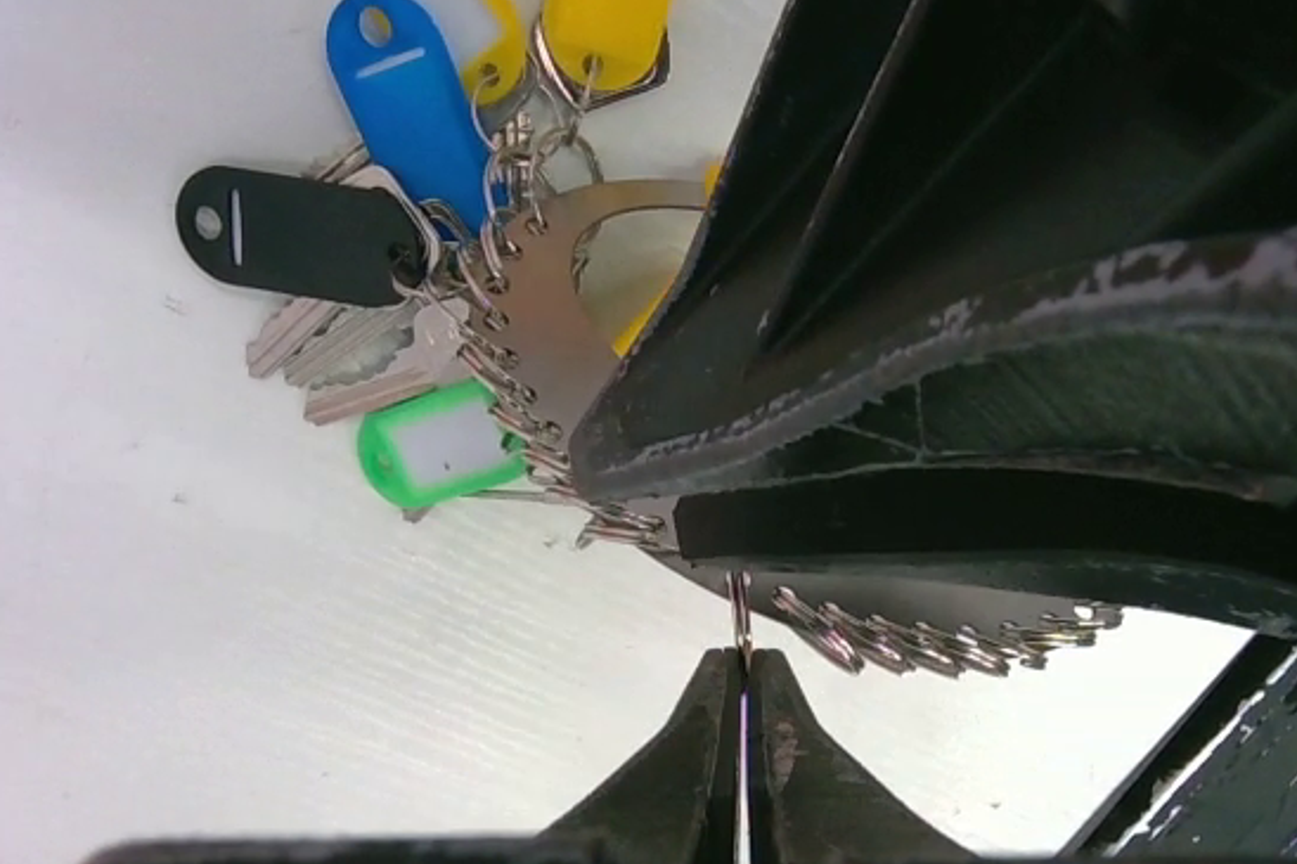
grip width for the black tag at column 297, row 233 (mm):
22
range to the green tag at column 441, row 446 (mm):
198
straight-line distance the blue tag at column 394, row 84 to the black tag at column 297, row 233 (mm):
34
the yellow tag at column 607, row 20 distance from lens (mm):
169
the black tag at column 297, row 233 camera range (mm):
174
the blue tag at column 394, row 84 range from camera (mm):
163
